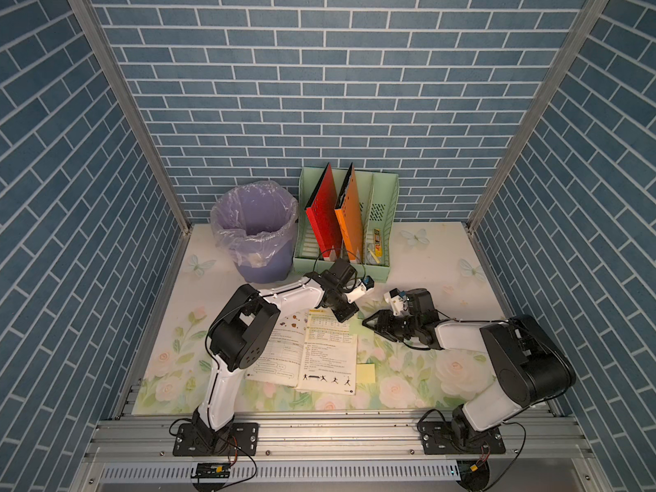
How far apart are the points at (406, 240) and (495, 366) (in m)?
0.723
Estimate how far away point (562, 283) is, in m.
0.818
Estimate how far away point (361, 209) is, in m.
1.140
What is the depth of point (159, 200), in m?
1.083
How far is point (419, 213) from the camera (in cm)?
123.8
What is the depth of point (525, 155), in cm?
97.7
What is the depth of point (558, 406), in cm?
84.5
